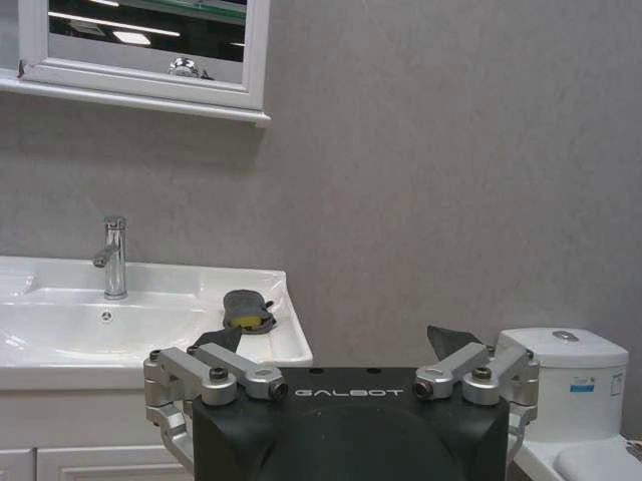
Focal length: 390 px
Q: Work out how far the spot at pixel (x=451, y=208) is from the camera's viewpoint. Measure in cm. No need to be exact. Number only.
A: 112
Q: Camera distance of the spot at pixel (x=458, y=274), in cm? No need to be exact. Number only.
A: 116
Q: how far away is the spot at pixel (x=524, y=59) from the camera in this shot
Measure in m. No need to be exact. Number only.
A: 1.09
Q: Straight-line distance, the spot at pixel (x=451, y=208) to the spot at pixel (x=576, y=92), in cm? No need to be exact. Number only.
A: 50
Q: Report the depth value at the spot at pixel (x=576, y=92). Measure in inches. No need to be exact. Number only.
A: 45
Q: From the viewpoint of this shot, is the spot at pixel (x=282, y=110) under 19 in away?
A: No
